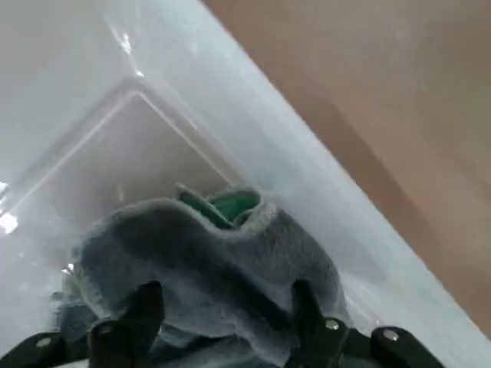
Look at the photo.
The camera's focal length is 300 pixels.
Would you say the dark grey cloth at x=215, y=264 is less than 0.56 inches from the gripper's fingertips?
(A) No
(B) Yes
A
